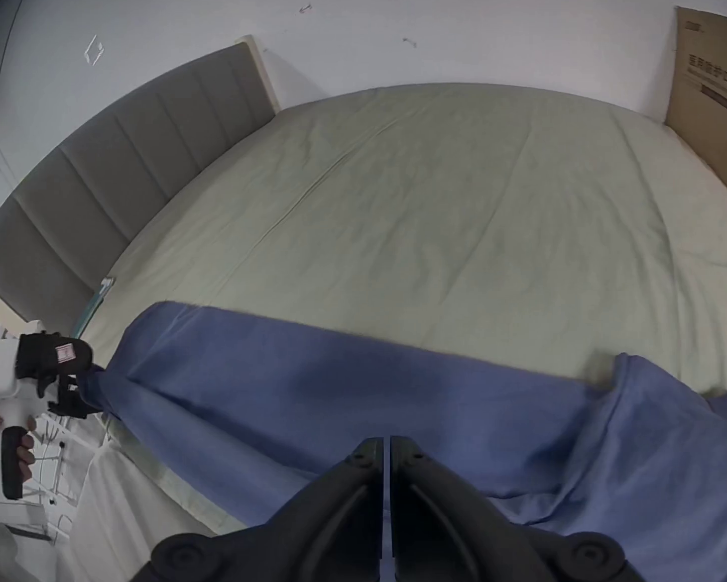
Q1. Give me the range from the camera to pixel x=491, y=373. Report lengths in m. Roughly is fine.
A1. 0.18 metres

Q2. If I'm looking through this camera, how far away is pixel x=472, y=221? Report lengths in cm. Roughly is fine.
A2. 28 centimetres

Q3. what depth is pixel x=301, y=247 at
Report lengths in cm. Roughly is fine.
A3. 32 centimetres

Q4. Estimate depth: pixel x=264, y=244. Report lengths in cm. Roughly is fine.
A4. 35 centimetres

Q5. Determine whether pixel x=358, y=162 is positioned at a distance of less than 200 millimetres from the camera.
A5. nope

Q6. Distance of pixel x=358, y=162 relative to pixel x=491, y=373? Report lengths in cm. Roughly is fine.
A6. 38 centimetres

